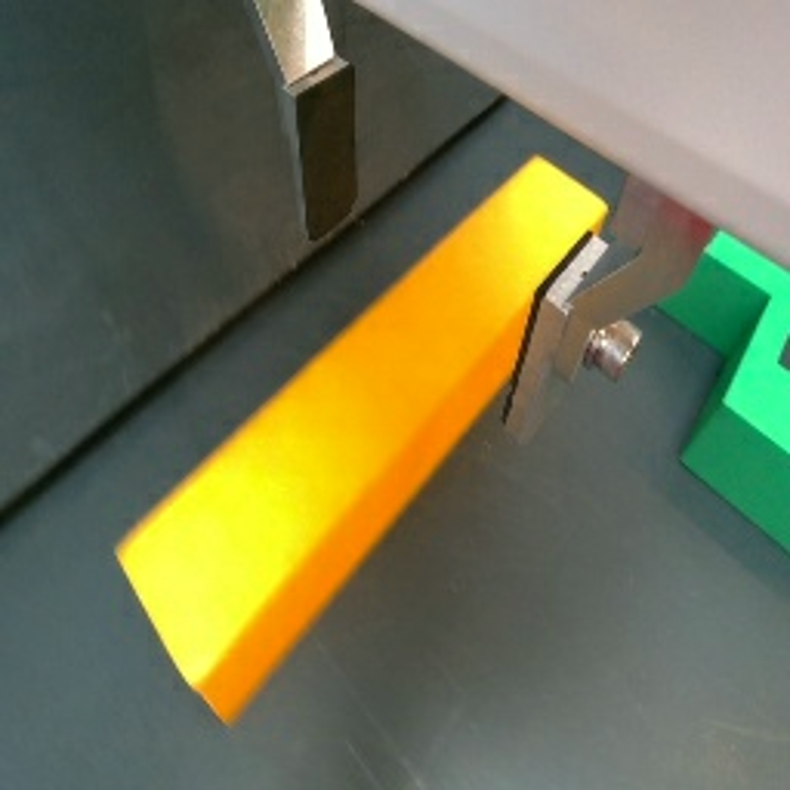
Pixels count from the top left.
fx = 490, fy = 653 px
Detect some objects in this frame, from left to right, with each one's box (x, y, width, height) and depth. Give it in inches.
yellow rectangular block: [117, 160, 488, 562], 5.0 in
green plastic block: [663, 235, 127, 314], 7.8 in

